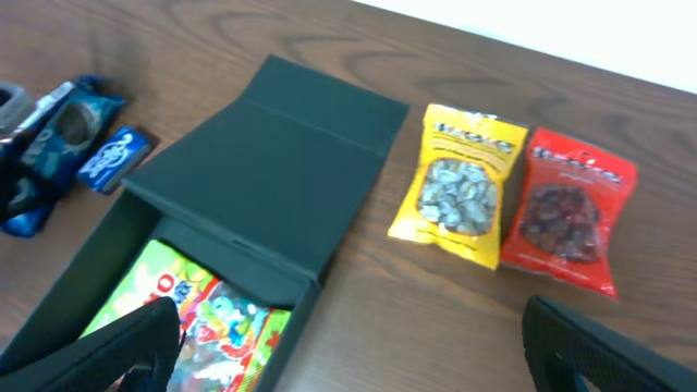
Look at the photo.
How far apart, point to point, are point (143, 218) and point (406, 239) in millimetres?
271 millimeters
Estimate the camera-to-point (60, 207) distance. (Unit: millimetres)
398 millimeters
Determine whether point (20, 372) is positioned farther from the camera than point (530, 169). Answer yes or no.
no
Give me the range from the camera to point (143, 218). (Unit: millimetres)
359 millimeters
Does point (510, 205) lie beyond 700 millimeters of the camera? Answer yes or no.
no
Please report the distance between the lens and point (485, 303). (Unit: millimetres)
356 millimeters
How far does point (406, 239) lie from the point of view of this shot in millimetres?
366 millimeters
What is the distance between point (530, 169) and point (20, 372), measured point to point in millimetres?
419 millimeters
